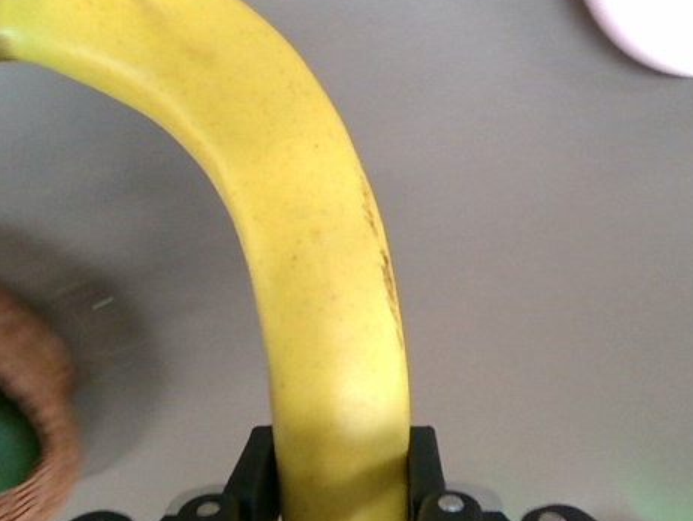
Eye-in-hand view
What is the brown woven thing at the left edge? A wicker basket
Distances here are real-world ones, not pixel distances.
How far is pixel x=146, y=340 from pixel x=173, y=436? Best guess: 9.8 cm.
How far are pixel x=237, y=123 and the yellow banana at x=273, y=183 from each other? Just about 1.4 cm.
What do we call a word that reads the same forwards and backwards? A word that reads the same in both directions is called a palindrome.
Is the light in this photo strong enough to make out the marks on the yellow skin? Yes, the light is good enough to show the small brown marks clearly.
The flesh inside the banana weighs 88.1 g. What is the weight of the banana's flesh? The banana's flesh weighs 88.1 g.
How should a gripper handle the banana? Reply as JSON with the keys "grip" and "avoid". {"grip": "light and steady, around the middle", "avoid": "squeezing hard enough to bruise it"}
